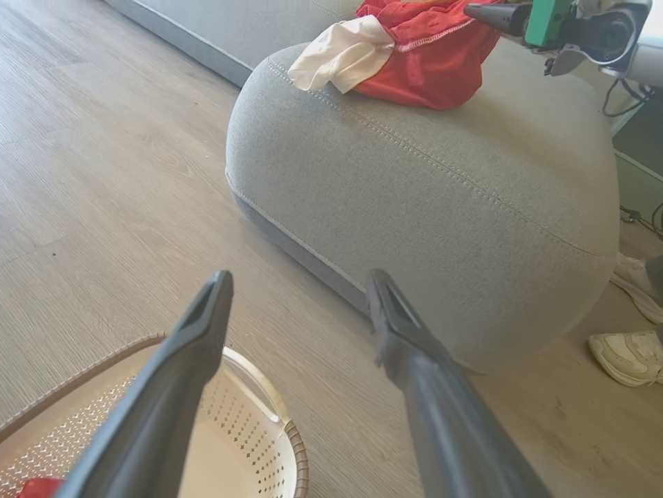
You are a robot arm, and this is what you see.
Between the grey seat at pixel (x=423, y=194) and the spot at (x=58, y=38), the nearer to the camera turns out to be the grey seat at pixel (x=423, y=194).
The spot at (x=38, y=307) lies at a distance from the grey seat at pixel (x=423, y=194) of about 573 mm.
The estimated depth of the spot at (x=50, y=75) from the camera is 828 mm.
The real-world distance between the spot at (x=503, y=270) and the spot at (x=58, y=38) is approximately 1382 mm.
The camera is separated from the spot at (x=38, y=307) by 468 mm.
The depth of the spot at (x=289, y=218) exceeds that of the spot at (x=503, y=270) by 137 mm.
